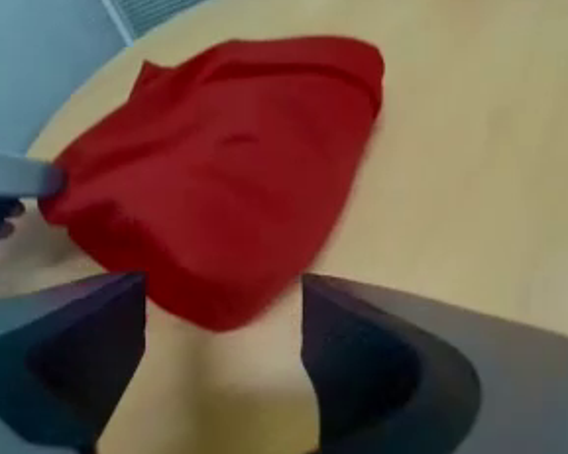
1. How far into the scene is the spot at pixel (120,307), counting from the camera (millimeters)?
Approx. 80 mm
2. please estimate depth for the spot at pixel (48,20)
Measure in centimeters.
Approx. 69.4 cm
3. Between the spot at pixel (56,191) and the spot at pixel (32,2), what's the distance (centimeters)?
Approx. 117.0 cm
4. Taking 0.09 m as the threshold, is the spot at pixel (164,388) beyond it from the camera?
Yes
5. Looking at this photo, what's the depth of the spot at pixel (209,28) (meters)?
Approx. 0.414 m
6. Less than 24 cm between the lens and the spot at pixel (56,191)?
Yes
